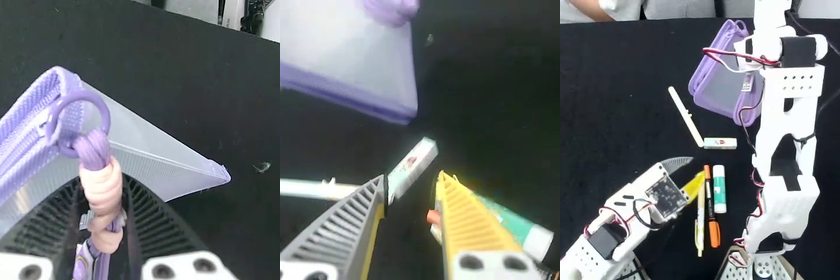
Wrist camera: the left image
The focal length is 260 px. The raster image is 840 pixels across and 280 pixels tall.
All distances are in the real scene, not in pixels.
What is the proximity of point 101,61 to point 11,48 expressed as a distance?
0.11m

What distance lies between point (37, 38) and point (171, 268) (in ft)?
1.03

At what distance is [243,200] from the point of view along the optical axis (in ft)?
1.06

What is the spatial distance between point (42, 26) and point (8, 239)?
299 mm

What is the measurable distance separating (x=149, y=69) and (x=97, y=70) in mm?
64

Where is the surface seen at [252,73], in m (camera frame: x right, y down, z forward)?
(0.141, -0.084, 0.346)

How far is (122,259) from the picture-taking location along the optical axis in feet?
0.95

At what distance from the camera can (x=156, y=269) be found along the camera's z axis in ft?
0.26

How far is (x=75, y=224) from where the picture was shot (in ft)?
0.32

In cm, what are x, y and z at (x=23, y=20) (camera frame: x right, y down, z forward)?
(-14.2, -14.6, 31.3)

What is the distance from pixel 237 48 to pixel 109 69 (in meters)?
0.17

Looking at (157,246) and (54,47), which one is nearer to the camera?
(157,246)

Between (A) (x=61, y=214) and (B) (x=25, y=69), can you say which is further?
(B) (x=25, y=69)

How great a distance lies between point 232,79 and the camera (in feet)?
1.12

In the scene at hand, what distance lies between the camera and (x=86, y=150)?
100 millimetres

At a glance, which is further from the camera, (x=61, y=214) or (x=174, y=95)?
(x=174, y=95)

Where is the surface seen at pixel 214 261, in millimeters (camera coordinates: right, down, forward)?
(22, 36, 80)

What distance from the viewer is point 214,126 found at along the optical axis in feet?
1.08

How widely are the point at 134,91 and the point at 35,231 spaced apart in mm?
251

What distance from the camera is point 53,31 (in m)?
0.32

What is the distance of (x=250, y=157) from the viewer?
332 mm
